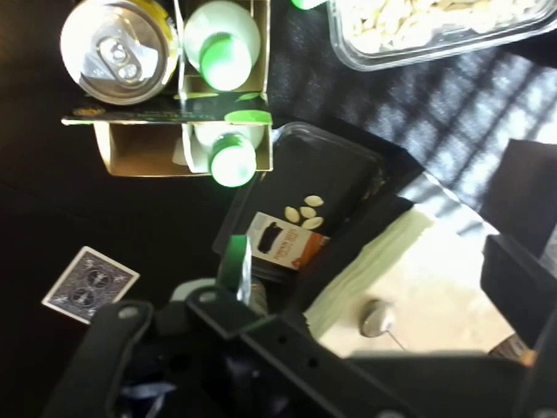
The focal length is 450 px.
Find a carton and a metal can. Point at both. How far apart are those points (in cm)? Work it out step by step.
Carton: pixel (147, 145), depth ≈ 30.7 cm
Metal can: pixel (120, 45), depth ≈ 23.0 cm
Gap in the image plane ≈ 4.3 cm
Depth gap = 30.7 − 23.0 = 7.7 cm
Distance = √(gap in the image plane² + depth gap²) = √(4.3² + 7.7²) = 8.8 cm
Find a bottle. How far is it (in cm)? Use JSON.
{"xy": [230, 51], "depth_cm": 22.8}
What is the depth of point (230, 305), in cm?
11.2
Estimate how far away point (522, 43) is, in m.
0.417
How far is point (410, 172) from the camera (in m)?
0.423
